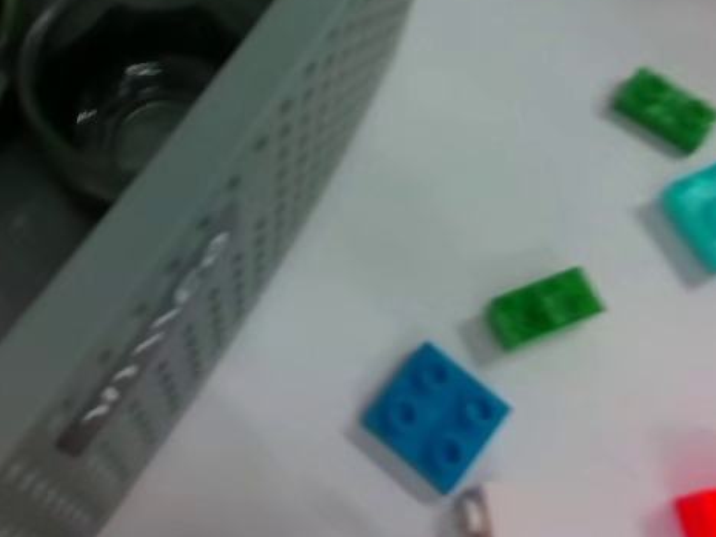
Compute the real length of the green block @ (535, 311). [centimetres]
3.3

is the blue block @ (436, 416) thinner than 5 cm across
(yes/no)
yes

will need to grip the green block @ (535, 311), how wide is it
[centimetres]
1.5

